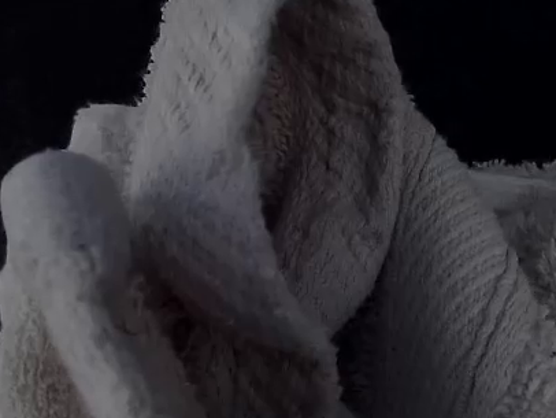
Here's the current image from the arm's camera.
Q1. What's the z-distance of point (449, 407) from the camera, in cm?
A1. 11.7 centimetres

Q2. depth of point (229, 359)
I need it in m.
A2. 0.117 metres

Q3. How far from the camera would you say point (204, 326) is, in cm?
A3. 11.7 centimetres

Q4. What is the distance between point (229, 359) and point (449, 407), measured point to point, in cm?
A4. 3.7 centimetres

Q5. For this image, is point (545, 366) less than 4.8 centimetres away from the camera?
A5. no

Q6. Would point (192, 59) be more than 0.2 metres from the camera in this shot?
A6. no

